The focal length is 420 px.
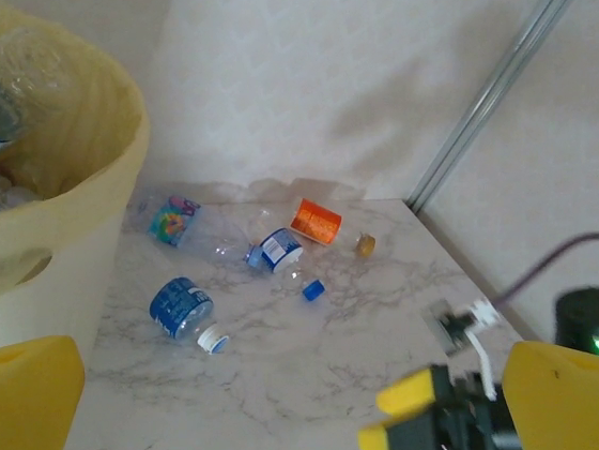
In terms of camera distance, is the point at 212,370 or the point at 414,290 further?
the point at 414,290

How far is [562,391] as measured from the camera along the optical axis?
0.251ft

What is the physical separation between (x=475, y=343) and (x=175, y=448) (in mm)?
304

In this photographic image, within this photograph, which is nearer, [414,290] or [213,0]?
[213,0]

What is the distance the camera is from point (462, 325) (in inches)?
13.02

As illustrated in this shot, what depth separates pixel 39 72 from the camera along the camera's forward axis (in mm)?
333

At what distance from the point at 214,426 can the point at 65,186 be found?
28.5cm

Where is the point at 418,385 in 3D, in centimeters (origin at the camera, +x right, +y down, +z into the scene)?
(11.3, 15.2, 39.6)

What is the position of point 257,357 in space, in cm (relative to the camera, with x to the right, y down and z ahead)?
(-5.3, 16.7, 52.4)

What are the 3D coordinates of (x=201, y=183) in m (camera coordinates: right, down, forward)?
(-0.158, -0.066, 0.674)

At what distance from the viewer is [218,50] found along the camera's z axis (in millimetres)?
525

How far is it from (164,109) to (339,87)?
0.892 feet

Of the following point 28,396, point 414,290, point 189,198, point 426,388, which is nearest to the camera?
point 28,396

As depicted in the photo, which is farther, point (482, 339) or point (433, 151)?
point (433, 151)

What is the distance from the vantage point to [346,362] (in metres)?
0.57

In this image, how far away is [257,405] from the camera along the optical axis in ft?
1.56

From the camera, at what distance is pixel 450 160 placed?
0.91 m

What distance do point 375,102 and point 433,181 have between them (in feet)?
0.99

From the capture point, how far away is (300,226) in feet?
2.31

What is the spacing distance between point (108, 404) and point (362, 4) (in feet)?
1.89

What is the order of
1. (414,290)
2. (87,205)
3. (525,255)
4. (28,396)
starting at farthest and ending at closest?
(525,255)
(414,290)
(87,205)
(28,396)

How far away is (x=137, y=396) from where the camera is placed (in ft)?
1.42

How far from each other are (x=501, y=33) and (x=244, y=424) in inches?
29.19
